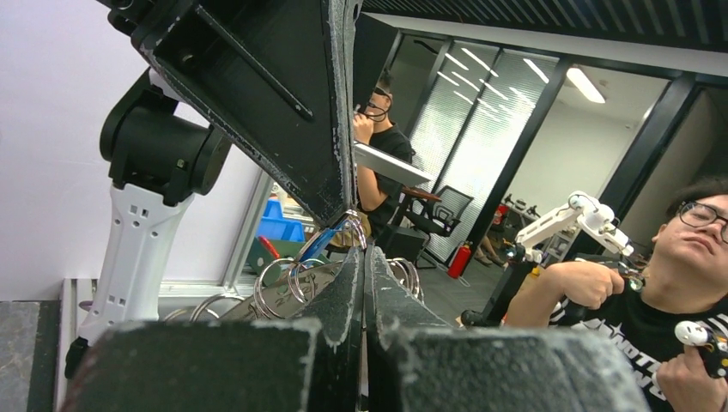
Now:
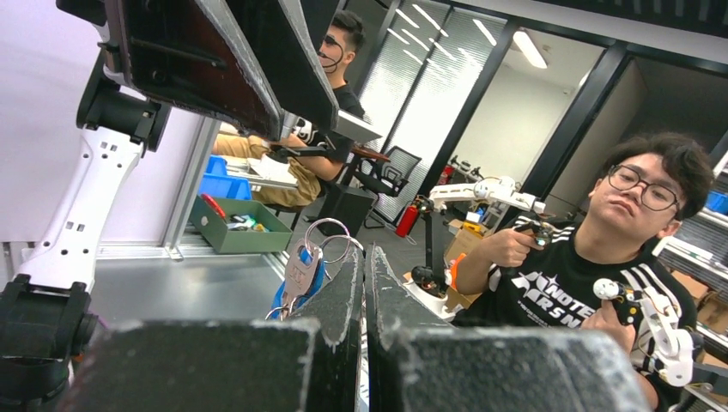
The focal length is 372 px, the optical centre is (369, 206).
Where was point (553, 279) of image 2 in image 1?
[617, 328]
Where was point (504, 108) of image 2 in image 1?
[560, 145]
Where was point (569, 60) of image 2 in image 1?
[630, 94]
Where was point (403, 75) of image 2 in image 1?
[453, 115]
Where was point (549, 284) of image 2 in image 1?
[614, 334]
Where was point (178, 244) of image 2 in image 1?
[235, 283]
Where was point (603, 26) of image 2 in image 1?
[666, 58]
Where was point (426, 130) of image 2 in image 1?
[478, 169]
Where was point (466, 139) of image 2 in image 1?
[520, 177]
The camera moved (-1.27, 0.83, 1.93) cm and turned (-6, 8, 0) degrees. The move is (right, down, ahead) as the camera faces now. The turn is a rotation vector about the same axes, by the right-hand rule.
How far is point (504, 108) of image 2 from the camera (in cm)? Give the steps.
Same point in image 1: (560, 145)
Lens distortion: small
With the camera's turn undone = (560, 145) rotated by (6, -8, 0) degrees = (502, 109)
Disparity in x = 502 − 504 = -2 px, too small to triangulate
Depth ≈ 407.5 cm
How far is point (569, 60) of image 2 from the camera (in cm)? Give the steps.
Same point in image 1: (630, 94)
Lens distortion: small
With the camera's turn undone = (630, 94) rotated by (6, -8, 0) degrees = (567, 61)
Disparity in x = 567 − 569 = -2 px, too small to triangulate
Depth ≈ 374.0 cm
